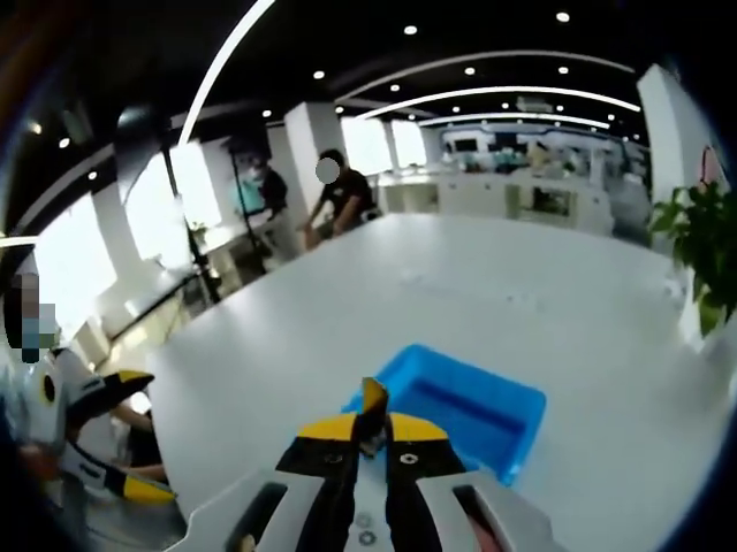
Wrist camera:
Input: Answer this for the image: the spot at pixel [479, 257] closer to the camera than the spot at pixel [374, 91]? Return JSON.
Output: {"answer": true}
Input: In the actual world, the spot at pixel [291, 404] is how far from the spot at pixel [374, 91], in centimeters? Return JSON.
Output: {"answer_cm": 475.2}
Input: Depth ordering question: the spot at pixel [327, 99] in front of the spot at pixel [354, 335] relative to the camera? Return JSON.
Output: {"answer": false}
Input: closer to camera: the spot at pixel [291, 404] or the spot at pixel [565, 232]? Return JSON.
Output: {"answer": "spot at pixel [291, 404]"}
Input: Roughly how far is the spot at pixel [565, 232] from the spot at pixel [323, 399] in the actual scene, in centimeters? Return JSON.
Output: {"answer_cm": 87.1}
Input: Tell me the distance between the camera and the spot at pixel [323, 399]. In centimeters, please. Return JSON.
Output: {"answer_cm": 29.7}
